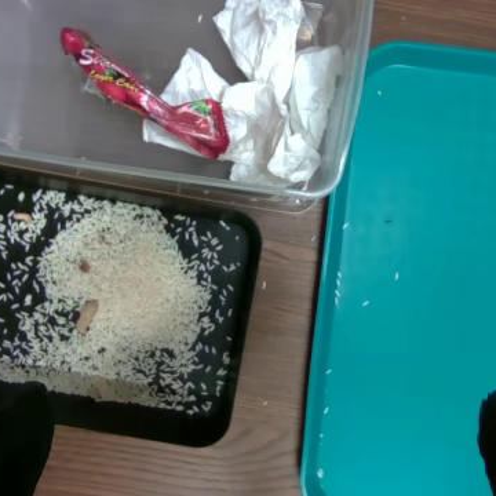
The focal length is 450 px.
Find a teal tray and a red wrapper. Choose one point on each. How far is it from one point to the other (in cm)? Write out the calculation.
Teal tray: pixel (485, 201), depth ≈ 38.4 cm
Red wrapper: pixel (192, 119), depth ≈ 34.2 cm
Difference in the image plane ≈ 25.2 cm
Depth difference = 38.4 - 34.2 = 4.2 cm
Straight-line distance = √(difference in the image plane² + depth difference²) = √(25.2² + 4.2²) = 25.5 cm
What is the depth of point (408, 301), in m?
0.384
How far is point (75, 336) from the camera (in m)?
0.376
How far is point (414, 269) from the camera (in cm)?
38.4
